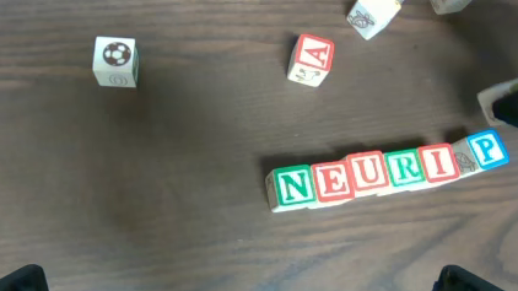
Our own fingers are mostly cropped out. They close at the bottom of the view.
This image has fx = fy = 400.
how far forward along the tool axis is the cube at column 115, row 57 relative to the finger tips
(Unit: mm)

237 millimeters.

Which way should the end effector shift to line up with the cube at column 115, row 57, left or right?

Left.

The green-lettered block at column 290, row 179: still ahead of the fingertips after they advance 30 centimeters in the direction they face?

Nope.

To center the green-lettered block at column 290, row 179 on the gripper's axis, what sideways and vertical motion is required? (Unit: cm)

Right: 3.9 centimeters, down: 8.0 centimeters.

